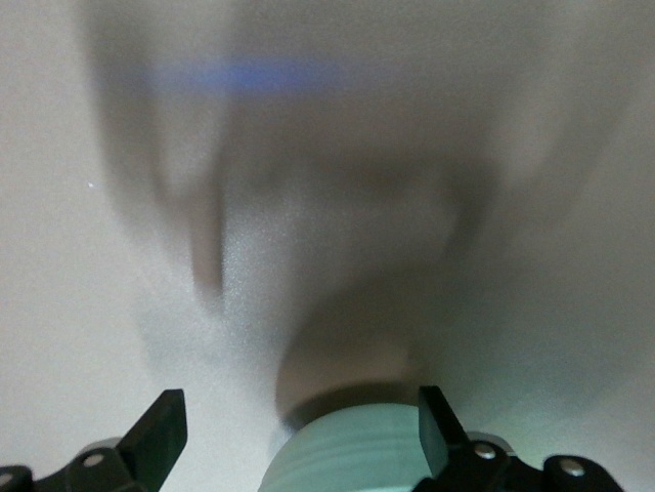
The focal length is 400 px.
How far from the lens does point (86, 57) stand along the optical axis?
10.6 cm

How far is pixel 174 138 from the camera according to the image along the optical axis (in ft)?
0.40

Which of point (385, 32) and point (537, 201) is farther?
point (537, 201)

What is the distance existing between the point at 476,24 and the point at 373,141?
42 millimetres

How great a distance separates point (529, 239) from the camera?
0.15 meters

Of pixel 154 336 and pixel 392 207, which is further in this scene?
pixel 154 336

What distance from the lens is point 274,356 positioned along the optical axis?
18.4 cm

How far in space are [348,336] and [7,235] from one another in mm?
135

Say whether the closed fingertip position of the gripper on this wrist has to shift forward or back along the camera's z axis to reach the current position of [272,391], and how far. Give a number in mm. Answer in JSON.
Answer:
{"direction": "forward", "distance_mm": 35}

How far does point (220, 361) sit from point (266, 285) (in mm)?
53

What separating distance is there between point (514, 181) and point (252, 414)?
0.17m

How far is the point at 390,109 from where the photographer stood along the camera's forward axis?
0.386ft

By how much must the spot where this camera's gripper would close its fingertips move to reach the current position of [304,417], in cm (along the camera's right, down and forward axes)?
(-0.3, 3.2, 5.1)

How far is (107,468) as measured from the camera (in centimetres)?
9.9

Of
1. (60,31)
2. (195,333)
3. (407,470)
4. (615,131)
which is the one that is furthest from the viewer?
(195,333)

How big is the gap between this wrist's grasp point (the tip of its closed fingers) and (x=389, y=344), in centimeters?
4.5

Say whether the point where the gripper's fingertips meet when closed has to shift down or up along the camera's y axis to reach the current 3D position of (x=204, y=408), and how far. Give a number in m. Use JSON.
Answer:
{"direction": "down", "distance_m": 0.024}

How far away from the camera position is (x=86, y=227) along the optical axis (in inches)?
5.42

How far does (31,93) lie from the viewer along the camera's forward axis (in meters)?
0.11

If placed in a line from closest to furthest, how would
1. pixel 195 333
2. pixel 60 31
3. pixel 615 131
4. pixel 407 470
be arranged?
pixel 60 31 < pixel 615 131 < pixel 407 470 < pixel 195 333

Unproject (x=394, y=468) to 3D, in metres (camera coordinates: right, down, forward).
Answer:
(0.025, 0.085, 0.151)

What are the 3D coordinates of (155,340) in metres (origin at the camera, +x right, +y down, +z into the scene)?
(-0.077, 0.041, 0.174)

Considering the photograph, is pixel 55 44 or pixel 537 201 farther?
pixel 537 201

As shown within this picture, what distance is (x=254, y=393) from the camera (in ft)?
0.66

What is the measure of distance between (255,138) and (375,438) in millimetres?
130

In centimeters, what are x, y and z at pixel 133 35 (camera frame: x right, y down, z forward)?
(-5.2, -5.6, 10.3)

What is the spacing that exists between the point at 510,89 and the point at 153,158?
0.11 meters
